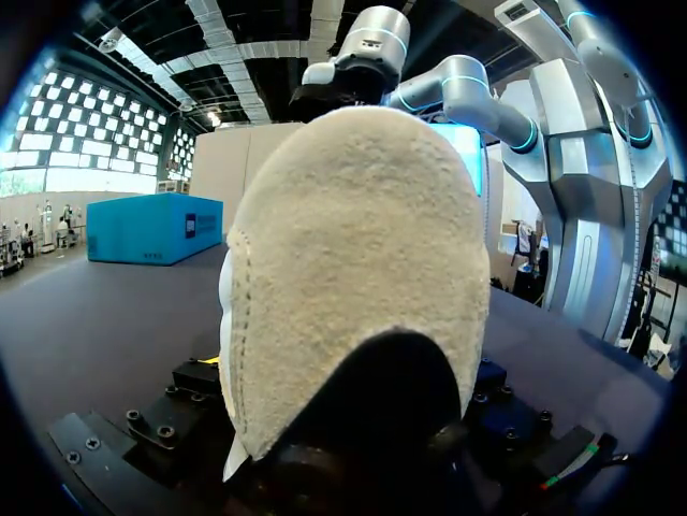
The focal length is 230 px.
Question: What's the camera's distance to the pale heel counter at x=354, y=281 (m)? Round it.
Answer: 0.04

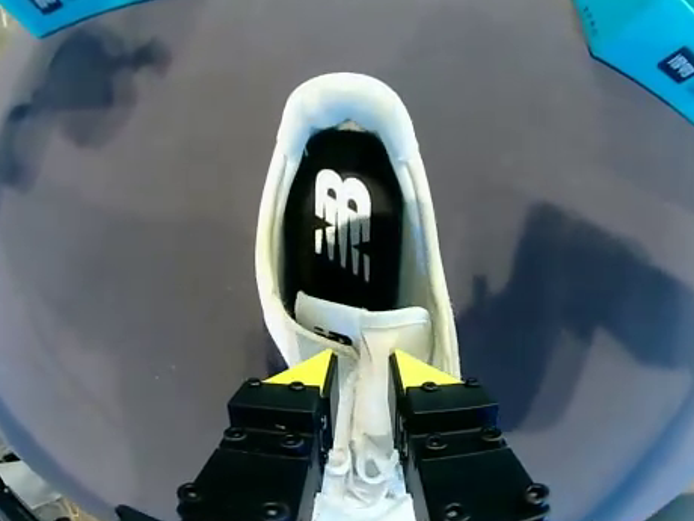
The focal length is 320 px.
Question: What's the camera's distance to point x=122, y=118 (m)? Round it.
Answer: 0.21

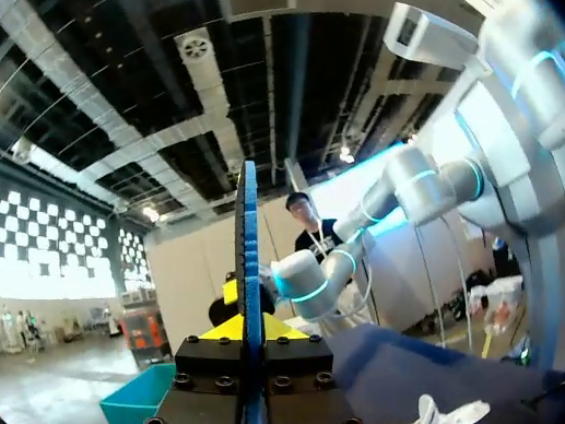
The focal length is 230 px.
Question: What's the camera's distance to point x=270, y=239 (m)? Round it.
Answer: 2.40

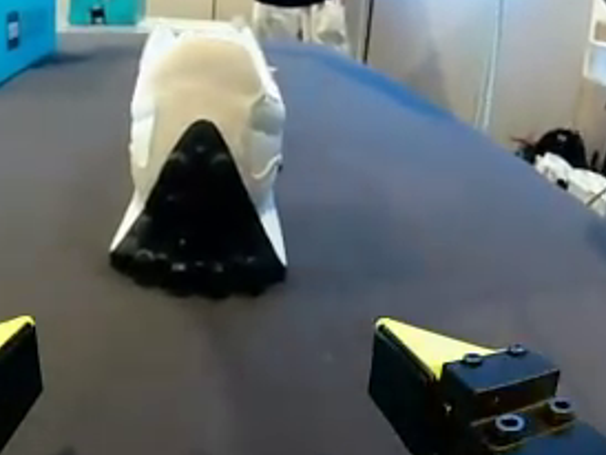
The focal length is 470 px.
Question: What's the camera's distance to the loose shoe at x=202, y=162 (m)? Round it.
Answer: 0.20

